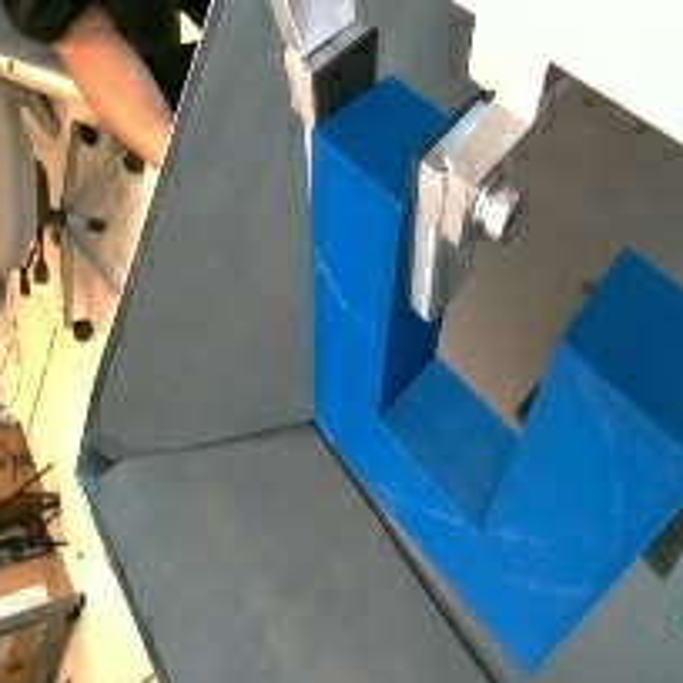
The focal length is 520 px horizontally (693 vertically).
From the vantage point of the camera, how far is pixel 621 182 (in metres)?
0.360

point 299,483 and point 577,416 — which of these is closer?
point 577,416

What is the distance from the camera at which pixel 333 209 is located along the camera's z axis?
138mm

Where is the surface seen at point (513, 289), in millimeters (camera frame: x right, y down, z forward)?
(136, -31, 406)

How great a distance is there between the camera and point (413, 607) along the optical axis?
0.434 m

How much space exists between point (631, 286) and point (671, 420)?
24mm

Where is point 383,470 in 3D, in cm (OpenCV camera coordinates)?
(1.5, 3.4, 18.1)

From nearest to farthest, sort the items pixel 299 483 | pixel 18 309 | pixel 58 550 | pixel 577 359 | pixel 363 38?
pixel 577 359 → pixel 363 38 → pixel 299 483 → pixel 58 550 → pixel 18 309

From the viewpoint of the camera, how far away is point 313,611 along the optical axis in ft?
1.445

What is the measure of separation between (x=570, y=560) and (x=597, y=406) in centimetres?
4.3

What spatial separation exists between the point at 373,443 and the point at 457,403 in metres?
0.030

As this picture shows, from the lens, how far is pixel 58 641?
266.7cm

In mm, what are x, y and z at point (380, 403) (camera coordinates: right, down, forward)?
(12, 15, 166)

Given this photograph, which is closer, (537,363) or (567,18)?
(567,18)

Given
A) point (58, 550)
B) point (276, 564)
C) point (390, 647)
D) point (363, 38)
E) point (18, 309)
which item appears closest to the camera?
point (363, 38)

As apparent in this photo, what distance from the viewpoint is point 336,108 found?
134 millimetres

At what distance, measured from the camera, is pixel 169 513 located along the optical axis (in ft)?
1.607

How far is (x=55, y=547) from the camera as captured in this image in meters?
2.730

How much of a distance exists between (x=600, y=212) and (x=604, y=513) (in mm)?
303

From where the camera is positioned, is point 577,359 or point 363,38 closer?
point 577,359

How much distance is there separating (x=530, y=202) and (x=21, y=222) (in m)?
1.818

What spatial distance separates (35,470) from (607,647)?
3229 mm

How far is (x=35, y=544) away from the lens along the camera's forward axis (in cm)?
269.5
